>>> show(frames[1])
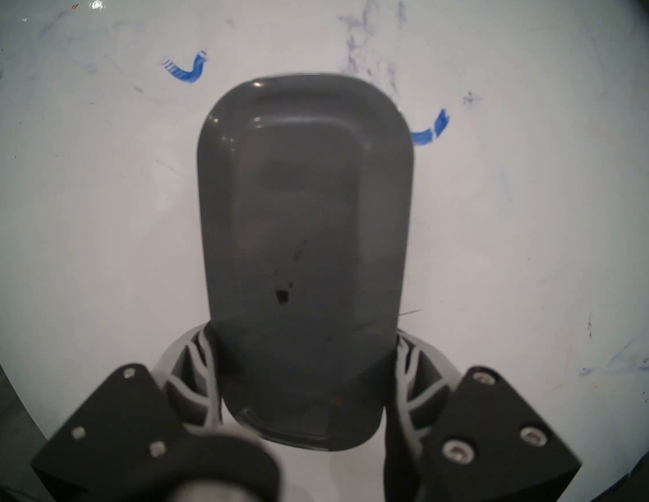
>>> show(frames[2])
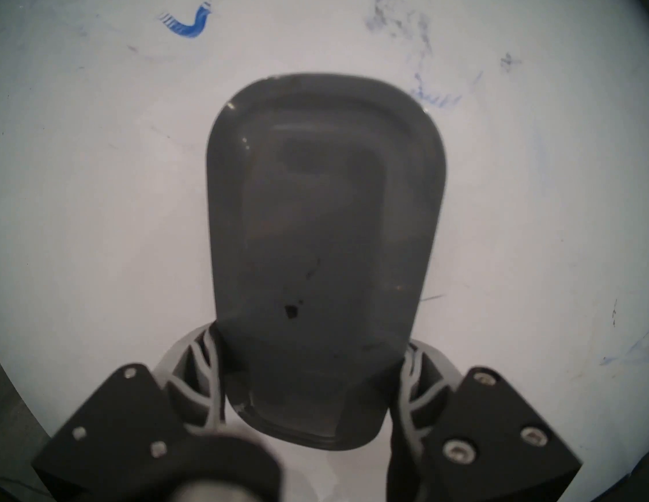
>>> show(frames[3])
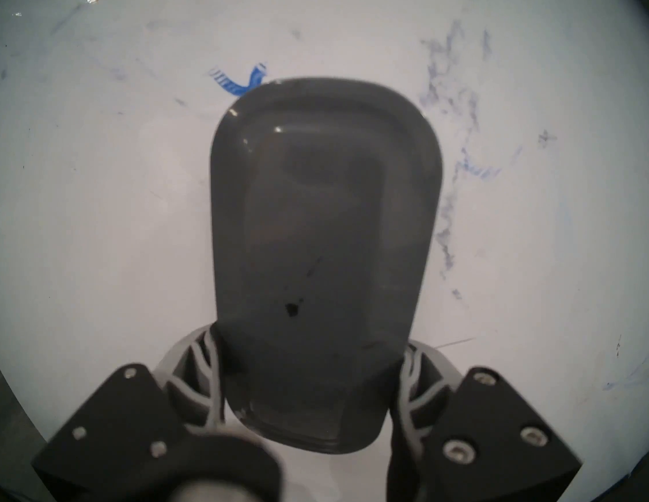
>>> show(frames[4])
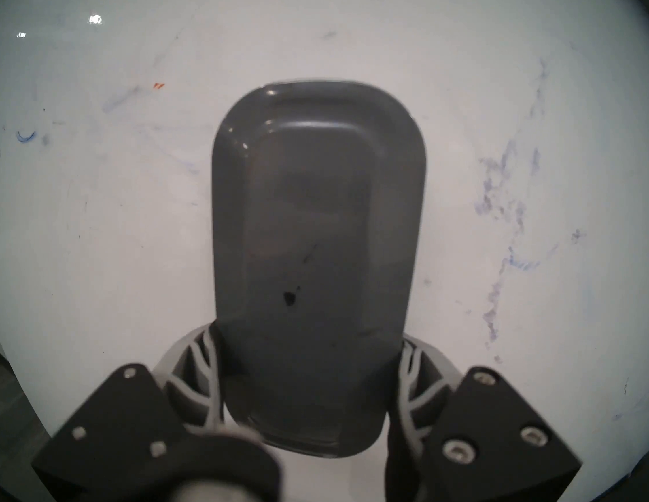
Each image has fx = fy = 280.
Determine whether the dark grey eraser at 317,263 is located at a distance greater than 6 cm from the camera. Yes.
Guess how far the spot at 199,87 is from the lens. Approximately 9.0 cm.
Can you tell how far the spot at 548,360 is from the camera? Approximately 10.5 cm.
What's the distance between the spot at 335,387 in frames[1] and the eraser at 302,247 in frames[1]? Approximately 4.9 cm.
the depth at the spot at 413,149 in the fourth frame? Approximately 6.7 cm.
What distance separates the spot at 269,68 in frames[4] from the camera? Approximately 8.4 cm.
